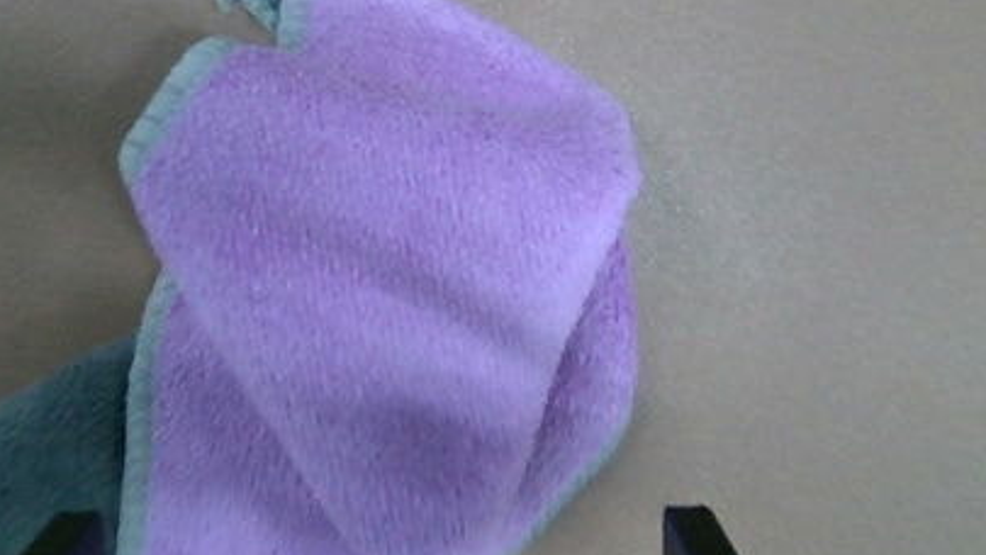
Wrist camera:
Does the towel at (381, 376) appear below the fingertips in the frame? no
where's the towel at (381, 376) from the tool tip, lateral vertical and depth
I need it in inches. left by 0.0 inches, then up by 1.0 inches, then forward by 0.1 inches
